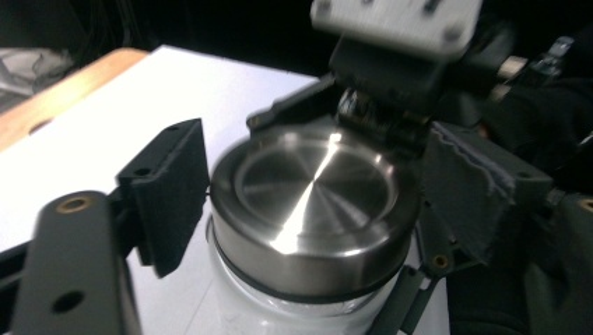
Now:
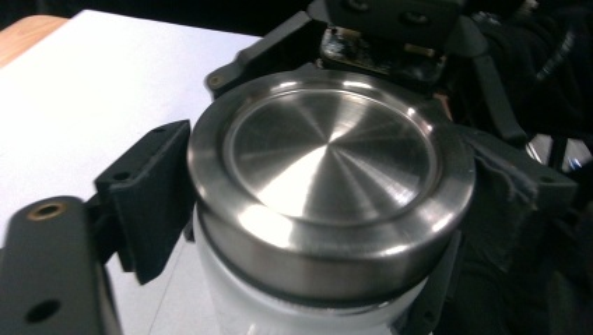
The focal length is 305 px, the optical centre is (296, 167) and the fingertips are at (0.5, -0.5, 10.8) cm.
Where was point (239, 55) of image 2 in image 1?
[274, 104]
